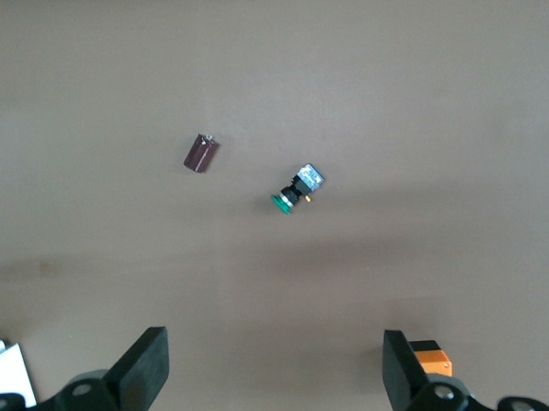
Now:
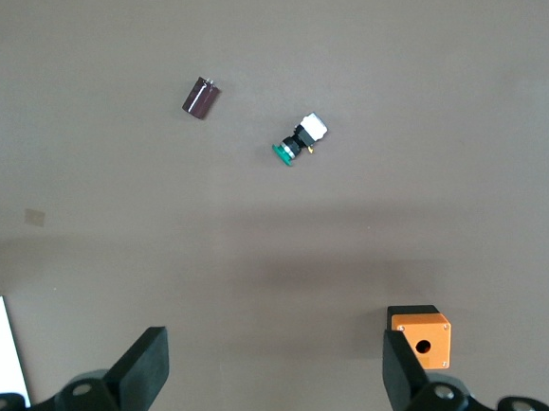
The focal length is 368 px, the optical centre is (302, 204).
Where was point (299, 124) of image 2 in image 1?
[296, 175]
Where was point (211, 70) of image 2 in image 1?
[210, 125]
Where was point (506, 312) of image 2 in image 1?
[507, 345]
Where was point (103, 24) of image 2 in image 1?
[106, 87]
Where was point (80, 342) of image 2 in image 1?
hidden
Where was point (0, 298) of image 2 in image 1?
[16, 345]
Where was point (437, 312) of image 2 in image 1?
[438, 348]
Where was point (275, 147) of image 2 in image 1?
[273, 197]
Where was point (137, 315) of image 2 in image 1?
hidden
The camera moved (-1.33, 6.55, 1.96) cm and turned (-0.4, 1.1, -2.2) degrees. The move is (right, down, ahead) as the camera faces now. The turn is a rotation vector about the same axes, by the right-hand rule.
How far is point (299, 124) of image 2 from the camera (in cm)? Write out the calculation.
Same point in image 1: (296, 175)
Lens distortion: small
Without the rotation = (296, 175) rotated by (0.4, -1.1, 2.2) degrees = (290, 172)
Shift in y = 172 − 124 = 48 px
Pixels from centre = 172 − 204 = -32 px
Depth = (focal length × move down − pixels from centre × move ahead) / shift = (368 × 6.55 − (-32) × 1.96) / 48 = (2410.4 − (-62.72)) / 48 = 2473.12 / 48 = 51.5 cm
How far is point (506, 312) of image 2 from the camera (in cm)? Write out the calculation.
Same point in image 1: (507, 345)
Lens distortion: small
Without the rotation = (507, 345) rotated by (0.4, -1.1, 2.2) degrees = (492, 348)
Shift in y = 348 − 312 = 36 px
Pixels from centre = 348 − 204 = 144 px
Depth = (focal length × move down − pixels from centre × move ahead) / shift = (368 × 6.55 − 144 × 1.96) / 36 = (2410.4 − 282.24) / 36 = 2128.16 / 36 = 59.1 cm
